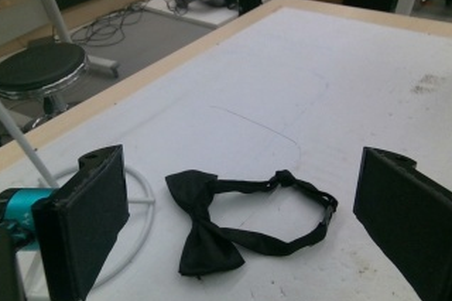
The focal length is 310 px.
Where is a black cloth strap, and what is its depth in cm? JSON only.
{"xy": [211, 256], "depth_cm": 22.1}
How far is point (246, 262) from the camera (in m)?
0.227
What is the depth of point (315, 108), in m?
0.354
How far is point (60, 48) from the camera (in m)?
1.105
